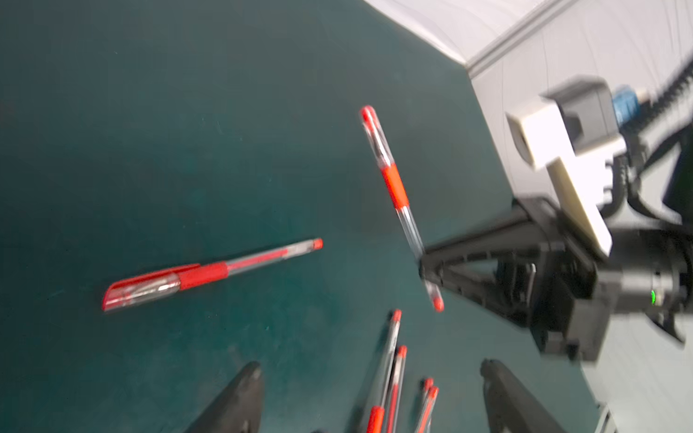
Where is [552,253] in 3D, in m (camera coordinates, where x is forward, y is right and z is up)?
(0.187, 0.130, -0.022)

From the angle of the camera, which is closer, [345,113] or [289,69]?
[289,69]

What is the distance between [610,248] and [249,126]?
0.284 meters

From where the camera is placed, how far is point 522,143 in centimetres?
18.2

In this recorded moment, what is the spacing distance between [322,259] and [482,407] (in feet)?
0.827

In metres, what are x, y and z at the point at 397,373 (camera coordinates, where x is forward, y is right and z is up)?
(0.285, 0.047, -0.132)

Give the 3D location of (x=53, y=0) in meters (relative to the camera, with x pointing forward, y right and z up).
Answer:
(0.219, -0.193, 0.134)

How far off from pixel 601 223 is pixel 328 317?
20.4 centimetres

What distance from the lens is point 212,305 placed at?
21.8 cm

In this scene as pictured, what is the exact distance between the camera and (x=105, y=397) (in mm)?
173

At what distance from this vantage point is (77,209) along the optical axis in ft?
0.627

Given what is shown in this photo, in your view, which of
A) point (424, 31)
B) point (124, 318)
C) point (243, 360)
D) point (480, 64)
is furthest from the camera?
point (480, 64)

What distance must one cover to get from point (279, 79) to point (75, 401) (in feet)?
0.899

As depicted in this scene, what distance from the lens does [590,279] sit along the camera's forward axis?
0.558ft

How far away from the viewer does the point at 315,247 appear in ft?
0.917

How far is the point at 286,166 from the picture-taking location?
0.294 metres

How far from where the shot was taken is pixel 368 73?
0.439 meters

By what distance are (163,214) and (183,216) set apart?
0.012 m

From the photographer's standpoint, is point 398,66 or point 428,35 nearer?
point 398,66

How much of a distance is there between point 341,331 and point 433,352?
123 millimetres

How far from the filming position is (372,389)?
0.272 m

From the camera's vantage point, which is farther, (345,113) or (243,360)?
(345,113)

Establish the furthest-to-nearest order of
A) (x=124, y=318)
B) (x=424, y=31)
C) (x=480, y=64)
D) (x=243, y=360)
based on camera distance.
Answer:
(x=480, y=64)
(x=424, y=31)
(x=243, y=360)
(x=124, y=318)
